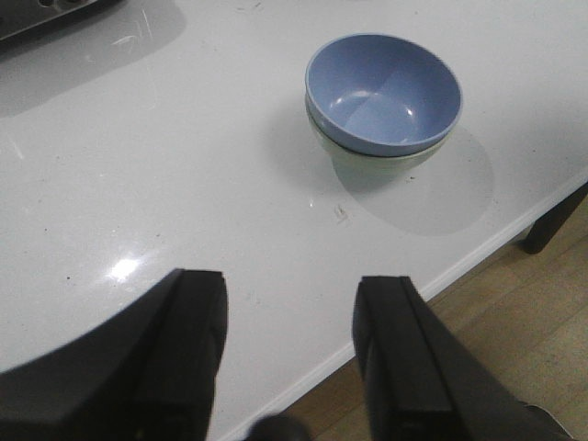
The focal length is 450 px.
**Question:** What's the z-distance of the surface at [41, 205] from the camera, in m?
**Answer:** 0.411 meters

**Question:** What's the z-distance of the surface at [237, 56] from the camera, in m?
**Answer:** 0.508 meters

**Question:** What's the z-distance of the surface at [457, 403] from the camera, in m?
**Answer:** 0.073 meters

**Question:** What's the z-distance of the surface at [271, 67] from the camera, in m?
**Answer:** 0.496 meters

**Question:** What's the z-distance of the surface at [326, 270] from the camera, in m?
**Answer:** 0.368 meters

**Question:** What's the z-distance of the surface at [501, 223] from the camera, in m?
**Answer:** 0.385 meters

